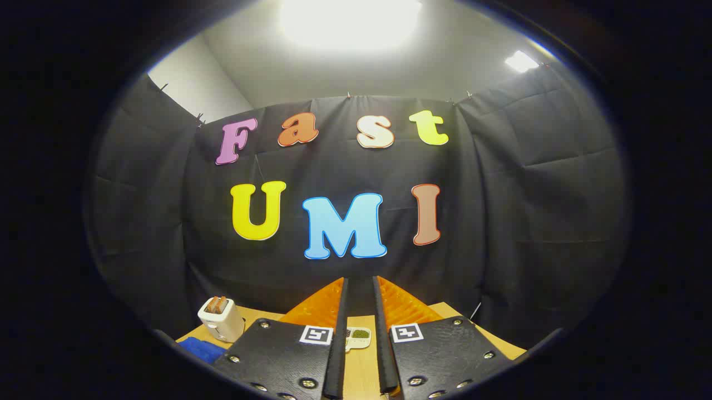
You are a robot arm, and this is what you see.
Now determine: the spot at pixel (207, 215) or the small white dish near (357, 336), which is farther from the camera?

the spot at pixel (207, 215)

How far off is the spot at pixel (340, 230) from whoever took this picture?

roughly 0.757 m

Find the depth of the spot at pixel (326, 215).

roughly 0.755 m

